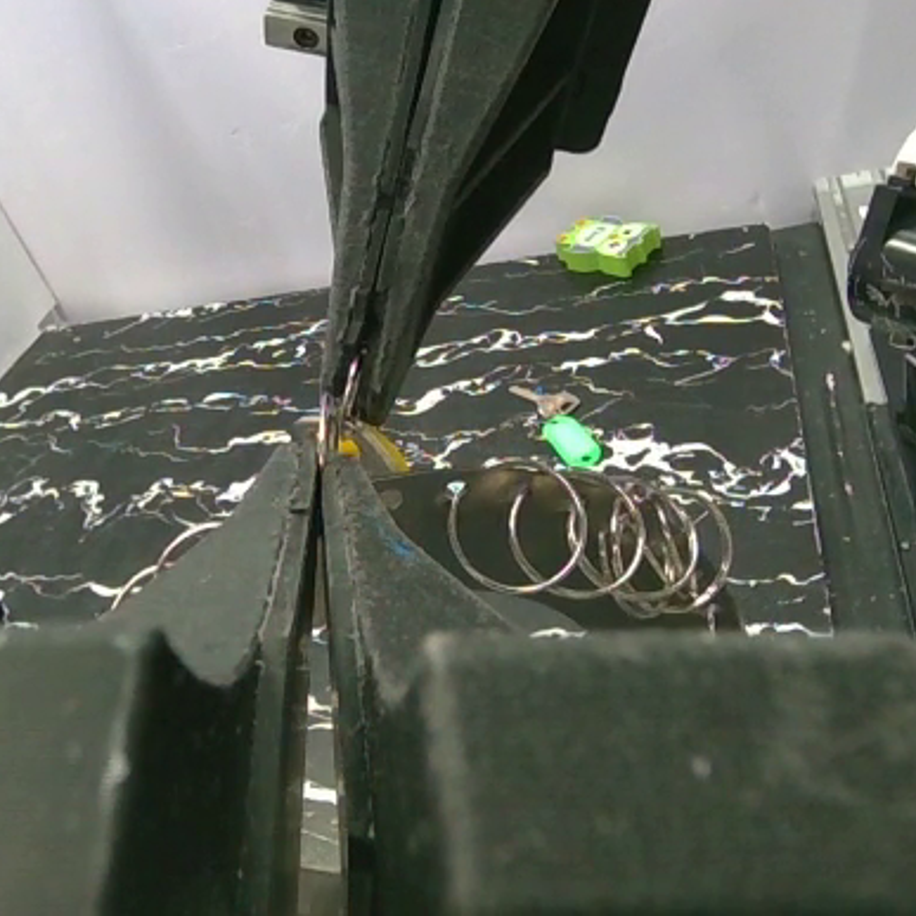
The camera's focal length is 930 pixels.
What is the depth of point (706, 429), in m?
0.545
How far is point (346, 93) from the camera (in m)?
0.151
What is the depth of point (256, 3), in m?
0.731
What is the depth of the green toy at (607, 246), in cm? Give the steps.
Actual span ≈ 7.2 cm
Opposite edges: (560, 240), (654, 252)
Apparent span = √((654 - 560)² + (252 - 240)²) = 95 px
Distance from the camera = focal length · actual span / apparent span = 930 · 7.2 / 95 = 70.5 cm
